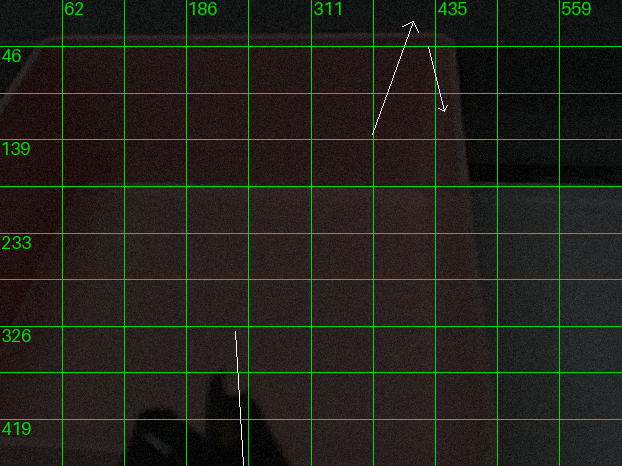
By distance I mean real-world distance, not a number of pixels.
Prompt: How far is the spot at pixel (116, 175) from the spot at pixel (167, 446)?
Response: 54.3 centimeters

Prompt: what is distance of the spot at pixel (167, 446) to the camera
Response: 10.1 centimeters

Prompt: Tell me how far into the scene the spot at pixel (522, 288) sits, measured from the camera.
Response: 55.7 centimeters

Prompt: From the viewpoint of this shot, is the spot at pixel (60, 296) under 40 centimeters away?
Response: no

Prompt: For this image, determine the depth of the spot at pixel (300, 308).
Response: 53.7 centimeters

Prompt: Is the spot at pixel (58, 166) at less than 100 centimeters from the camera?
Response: yes

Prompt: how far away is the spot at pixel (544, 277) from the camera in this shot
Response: 56.3 centimeters

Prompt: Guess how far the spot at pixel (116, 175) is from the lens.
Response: 63.0 centimeters

